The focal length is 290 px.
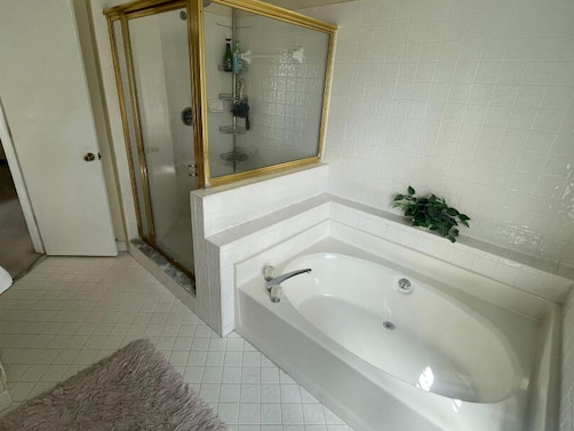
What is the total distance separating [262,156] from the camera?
6.77 ft

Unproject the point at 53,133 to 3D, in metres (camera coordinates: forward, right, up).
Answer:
(1.96, -1.65, 0.58)

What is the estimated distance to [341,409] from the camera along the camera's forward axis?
4.45 ft

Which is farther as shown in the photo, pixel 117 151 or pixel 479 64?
pixel 117 151

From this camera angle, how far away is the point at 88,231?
229 cm

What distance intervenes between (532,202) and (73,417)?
8.00ft

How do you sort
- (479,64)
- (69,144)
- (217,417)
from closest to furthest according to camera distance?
(217,417) → (479,64) → (69,144)

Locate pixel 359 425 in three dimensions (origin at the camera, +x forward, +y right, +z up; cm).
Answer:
(131, 31, -93)

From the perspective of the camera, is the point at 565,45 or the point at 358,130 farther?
the point at 358,130

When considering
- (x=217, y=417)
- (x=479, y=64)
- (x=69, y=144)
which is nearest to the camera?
(x=217, y=417)

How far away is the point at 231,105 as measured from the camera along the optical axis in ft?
6.18

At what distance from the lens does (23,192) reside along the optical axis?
212 centimetres

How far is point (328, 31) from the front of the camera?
1953 millimetres

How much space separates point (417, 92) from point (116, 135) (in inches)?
81.9

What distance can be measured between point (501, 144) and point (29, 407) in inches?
103

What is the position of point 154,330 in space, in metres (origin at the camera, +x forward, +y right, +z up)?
(1.72, -0.81, -0.70)

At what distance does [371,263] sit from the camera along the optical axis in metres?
1.94

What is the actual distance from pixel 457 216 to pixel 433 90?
0.74 metres

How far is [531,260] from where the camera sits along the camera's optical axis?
164 centimetres

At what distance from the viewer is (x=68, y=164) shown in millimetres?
2060

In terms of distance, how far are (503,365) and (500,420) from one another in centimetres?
41

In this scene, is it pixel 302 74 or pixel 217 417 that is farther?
pixel 302 74

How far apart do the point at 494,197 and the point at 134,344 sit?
7.16 feet
